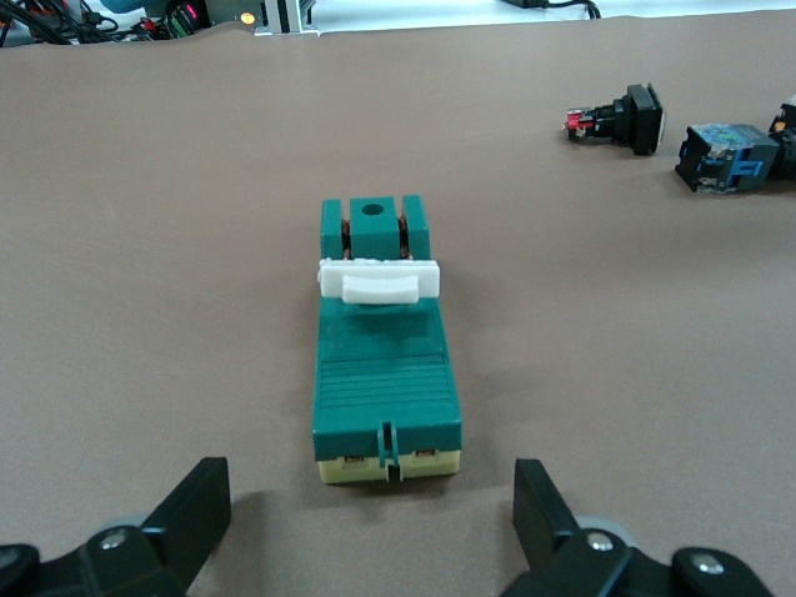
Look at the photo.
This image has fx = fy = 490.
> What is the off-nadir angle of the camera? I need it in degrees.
50
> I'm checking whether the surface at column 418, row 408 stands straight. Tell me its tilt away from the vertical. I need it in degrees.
89
